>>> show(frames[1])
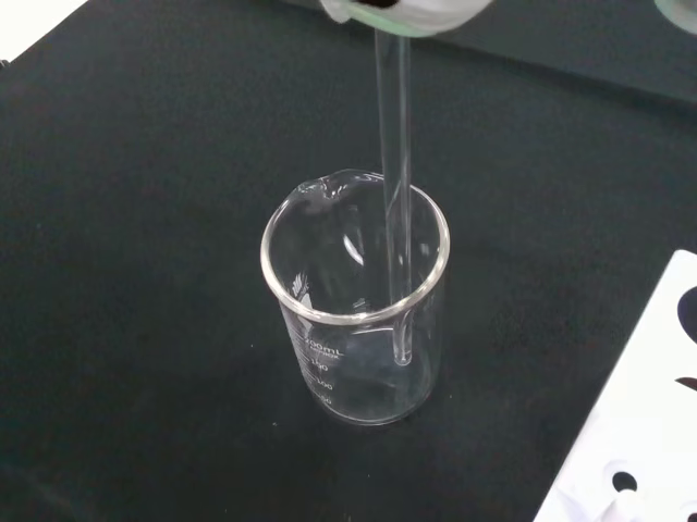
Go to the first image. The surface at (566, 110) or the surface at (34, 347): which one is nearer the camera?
surface at (34, 347)

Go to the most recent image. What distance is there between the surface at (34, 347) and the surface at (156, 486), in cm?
10.3

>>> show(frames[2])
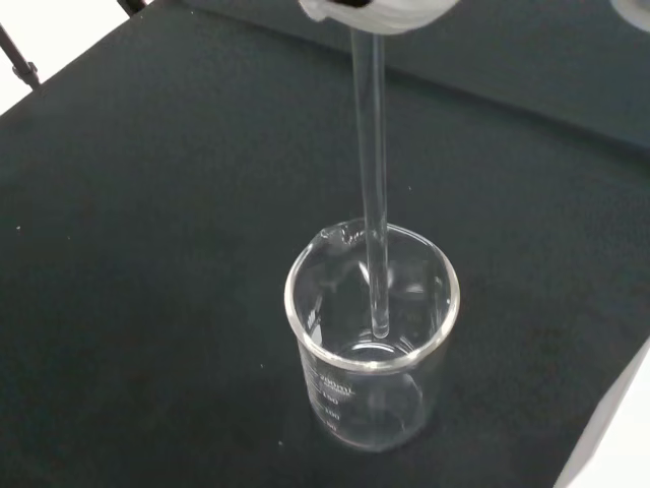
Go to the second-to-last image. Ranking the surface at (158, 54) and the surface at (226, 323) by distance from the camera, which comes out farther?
surface at (158, 54)

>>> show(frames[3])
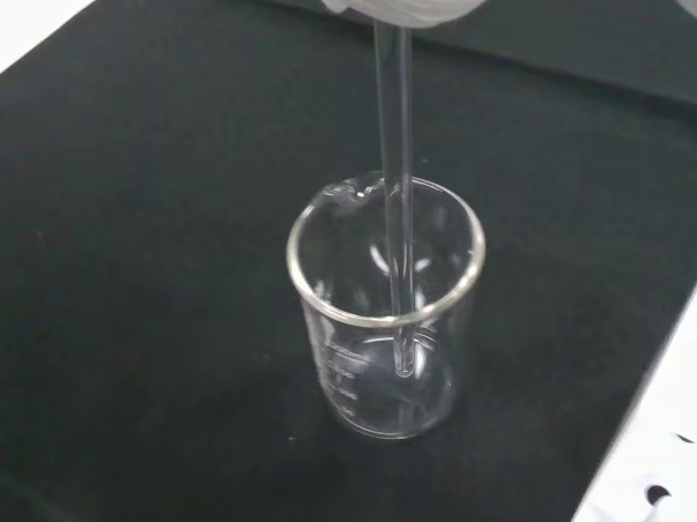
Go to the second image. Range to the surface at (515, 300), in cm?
34.2

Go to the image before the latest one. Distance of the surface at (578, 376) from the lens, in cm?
31.4

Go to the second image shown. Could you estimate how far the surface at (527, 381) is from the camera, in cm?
31.4

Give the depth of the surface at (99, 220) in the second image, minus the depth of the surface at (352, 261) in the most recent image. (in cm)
11.4

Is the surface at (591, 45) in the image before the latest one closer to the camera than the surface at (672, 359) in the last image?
no

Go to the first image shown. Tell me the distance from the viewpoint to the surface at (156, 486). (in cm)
28.9

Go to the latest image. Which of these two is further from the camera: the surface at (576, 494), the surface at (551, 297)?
surface at (551, 297)

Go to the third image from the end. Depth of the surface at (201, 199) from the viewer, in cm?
38.5

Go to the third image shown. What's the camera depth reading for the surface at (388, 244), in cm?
28.3

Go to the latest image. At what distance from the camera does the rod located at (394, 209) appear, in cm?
27.2

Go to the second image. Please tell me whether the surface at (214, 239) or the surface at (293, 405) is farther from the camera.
surface at (214, 239)

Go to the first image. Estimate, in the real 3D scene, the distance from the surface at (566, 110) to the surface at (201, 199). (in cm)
22.3

